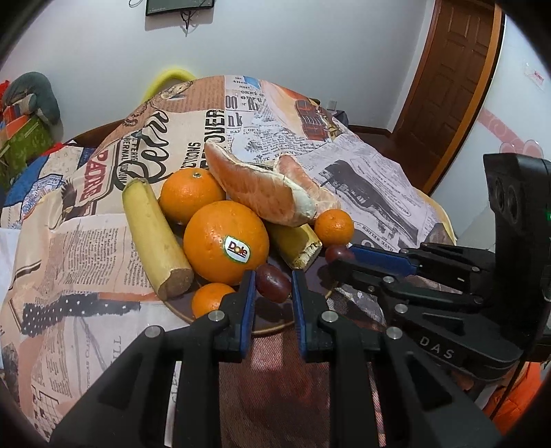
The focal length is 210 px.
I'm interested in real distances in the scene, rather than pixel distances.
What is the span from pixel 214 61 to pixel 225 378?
4.865 feet

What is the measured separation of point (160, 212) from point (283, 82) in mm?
1530

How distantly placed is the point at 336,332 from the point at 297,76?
1660 millimetres

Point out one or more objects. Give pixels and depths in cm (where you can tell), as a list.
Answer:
- dark plate (276, 321): 14.5 cm
- newspaper-print cloth (379, 179): 32.5 cm
- wooden door (451, 79)
- small mandarin (210, 300): 12.5 cm

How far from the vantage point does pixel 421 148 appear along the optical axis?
162.4 centimetres

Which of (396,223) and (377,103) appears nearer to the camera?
(396,223)

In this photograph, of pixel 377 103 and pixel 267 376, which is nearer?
pixel 267 376

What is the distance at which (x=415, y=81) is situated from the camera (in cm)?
140.2

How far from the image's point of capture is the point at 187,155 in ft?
1.042

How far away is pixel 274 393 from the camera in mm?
111

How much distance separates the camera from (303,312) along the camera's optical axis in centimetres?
8.2

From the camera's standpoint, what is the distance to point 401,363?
0.049 m

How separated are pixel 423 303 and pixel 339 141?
0.371 metres

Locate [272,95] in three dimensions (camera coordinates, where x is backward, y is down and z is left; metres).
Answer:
(-0.519, -0.357, 0.009)

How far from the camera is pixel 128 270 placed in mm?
152

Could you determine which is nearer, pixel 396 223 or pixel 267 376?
pixel 267 376

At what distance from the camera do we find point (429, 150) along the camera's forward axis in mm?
1537

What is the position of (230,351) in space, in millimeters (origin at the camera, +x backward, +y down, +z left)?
(-63, 45, 16)
